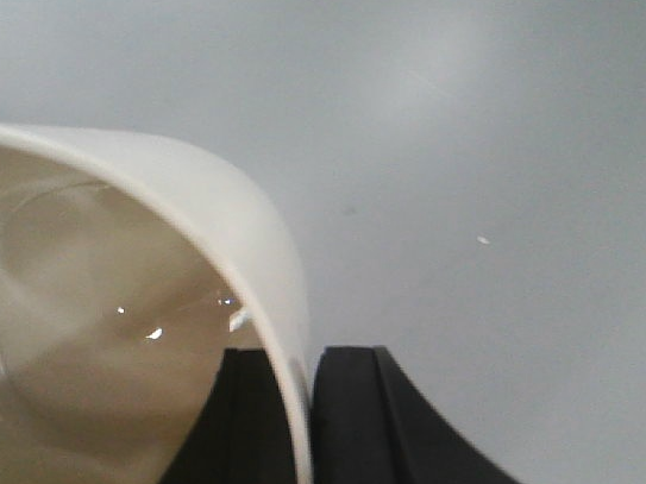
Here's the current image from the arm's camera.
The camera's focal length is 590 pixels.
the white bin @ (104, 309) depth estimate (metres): 0.173
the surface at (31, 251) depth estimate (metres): 0.165
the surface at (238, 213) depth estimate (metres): 0.163
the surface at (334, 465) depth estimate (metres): 0.083
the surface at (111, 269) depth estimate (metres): 0.171
